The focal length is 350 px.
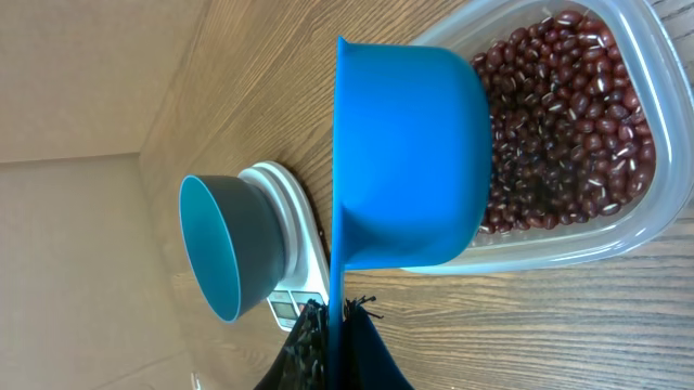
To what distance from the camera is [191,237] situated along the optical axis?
449 millimetres

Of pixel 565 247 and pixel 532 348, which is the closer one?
pixel 565 247

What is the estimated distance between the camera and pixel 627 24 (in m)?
0.121

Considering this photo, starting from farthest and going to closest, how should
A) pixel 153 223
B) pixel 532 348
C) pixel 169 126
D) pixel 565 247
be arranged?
pixel 153 223
pixel 169 126
pixel 532 348
pixel 565 247

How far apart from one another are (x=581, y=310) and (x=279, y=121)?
338mm

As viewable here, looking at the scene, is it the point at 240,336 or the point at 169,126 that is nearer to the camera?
the point at 240,336

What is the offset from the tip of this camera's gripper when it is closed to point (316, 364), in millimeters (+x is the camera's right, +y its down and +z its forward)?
(-5, -5, -33)

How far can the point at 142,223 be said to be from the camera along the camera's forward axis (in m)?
1.056

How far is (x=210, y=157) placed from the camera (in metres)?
0.604

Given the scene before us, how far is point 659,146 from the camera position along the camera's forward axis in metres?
0.114

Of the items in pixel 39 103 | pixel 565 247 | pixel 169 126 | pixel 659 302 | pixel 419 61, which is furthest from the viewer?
pixel 169 126

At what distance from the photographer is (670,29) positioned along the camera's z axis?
153 millimetres

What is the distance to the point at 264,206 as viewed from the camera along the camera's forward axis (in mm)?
365

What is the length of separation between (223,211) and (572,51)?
285mm

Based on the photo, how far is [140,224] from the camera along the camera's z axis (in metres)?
1.051

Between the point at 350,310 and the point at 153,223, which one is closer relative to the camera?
the point at 350,310

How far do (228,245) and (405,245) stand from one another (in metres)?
0.401

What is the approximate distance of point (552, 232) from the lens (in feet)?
0.518

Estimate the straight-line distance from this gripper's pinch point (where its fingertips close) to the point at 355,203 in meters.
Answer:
0.032

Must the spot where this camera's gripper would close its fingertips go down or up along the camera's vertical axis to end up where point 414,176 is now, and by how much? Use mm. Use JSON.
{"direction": "up", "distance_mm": 40}

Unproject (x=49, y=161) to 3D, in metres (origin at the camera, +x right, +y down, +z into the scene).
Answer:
(-0.772, -0.082, 0.913)

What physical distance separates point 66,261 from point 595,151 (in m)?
1.142

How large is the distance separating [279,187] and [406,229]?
0.296 meters

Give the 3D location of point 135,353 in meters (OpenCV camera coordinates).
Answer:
(-0.587, 0.451, 0.979)

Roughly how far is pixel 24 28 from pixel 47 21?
0.110ft

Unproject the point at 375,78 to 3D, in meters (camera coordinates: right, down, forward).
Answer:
(0.009, -0.033, 0.101)

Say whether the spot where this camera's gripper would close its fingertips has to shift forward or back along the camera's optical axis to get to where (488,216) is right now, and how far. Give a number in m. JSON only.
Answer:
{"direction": "forward", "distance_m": 0.092}
